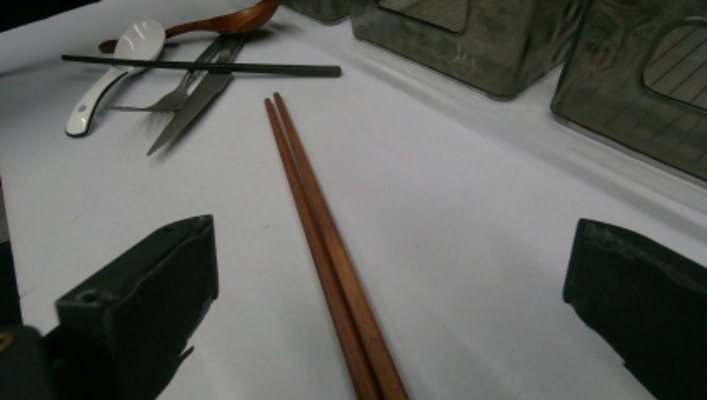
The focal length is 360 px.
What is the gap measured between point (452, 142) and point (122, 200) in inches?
7.37

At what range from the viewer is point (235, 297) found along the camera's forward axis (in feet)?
0.501

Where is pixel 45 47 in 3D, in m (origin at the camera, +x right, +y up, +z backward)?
(-0.318, 0.158, -0.373)

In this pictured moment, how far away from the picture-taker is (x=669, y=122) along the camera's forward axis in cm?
15.7

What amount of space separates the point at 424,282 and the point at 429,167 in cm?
6.6

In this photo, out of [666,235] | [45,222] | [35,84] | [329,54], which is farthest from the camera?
[35,84]

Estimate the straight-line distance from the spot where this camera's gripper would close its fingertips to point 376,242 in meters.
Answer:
0.051

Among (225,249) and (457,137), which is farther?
(457,137)

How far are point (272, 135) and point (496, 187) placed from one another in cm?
13.3

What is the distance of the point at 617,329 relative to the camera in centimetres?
7.5

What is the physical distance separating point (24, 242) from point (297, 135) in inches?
6.19

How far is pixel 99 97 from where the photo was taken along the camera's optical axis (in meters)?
0.261

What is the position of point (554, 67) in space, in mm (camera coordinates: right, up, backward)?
(127, 84, -227)

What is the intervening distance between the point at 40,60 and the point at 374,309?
1.365ft

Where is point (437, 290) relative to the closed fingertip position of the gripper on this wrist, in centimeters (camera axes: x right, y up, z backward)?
(2.5, -2.9, -3.1)

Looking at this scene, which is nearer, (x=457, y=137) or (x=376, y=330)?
(x=376, y=330)

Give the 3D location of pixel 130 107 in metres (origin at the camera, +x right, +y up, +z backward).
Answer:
(-0.167, 0.070, -0.270)

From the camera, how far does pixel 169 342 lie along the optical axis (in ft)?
0.225

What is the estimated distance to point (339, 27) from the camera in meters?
0.312

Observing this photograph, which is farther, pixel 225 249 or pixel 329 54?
pixel 329 54

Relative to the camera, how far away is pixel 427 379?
12.3cm

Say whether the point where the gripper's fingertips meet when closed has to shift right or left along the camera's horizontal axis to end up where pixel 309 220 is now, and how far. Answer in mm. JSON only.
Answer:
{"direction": "left", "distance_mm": 30}

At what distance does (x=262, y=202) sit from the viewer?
0.188 metres

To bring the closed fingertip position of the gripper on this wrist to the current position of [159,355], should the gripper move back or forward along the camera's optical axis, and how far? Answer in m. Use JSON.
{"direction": "back", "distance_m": 0.047}

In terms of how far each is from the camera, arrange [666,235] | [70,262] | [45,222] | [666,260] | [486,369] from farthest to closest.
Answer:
[45,222], [70,262], [666,235], [486,369], [666,260]

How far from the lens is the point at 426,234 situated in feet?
0.530

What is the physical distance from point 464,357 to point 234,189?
139 mm
